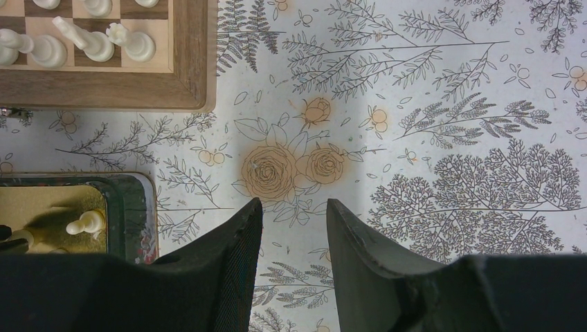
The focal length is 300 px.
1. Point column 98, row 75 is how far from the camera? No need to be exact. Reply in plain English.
Looks like 192 millimeters.
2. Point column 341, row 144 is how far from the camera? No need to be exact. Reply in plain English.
Looks like 217 millimeters.
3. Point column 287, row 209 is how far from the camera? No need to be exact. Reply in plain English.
Looks like 221 millimeters.
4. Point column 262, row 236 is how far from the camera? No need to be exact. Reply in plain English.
Looks like 223 millimeters.
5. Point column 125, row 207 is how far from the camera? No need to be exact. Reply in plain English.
Looks like 180 millimeters.
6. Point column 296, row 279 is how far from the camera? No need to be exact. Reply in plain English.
Looks like 225 millimeters.
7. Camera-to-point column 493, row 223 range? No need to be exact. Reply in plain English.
Approximately 219 millimeters.
